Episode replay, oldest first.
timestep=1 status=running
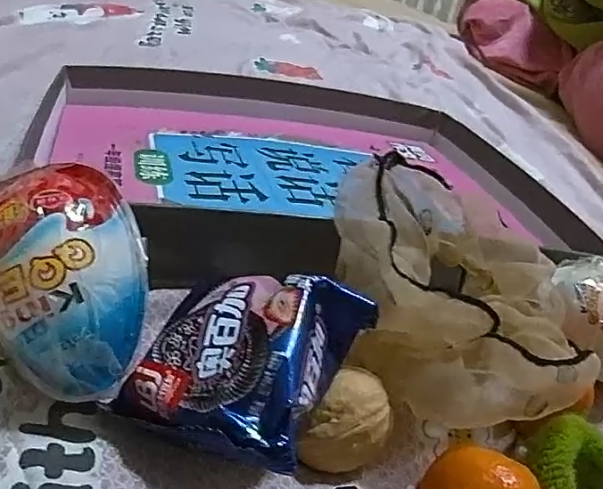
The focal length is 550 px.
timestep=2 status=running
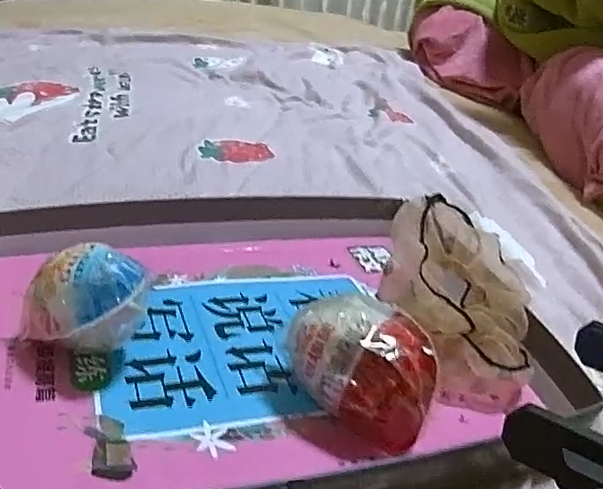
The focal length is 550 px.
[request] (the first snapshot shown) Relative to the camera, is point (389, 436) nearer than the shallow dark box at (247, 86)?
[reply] Yes.
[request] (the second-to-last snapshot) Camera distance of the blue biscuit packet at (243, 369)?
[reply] 5.5 inches.
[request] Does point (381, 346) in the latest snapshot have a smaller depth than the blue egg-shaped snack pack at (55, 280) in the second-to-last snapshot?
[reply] No.
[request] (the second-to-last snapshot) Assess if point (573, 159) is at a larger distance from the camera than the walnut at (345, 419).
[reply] Yes.
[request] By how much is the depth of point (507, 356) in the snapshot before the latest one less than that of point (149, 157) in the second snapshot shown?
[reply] 12.6 inches.
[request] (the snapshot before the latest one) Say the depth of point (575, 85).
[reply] 32.1 inches.
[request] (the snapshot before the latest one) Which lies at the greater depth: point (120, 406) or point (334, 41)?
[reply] Point (334, 41).
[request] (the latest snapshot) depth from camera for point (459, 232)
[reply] 12.1 inches.
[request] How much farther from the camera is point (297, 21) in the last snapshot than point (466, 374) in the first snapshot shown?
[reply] 49.1 inches.
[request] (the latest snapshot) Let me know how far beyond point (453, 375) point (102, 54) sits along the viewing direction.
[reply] 19.5 inches.
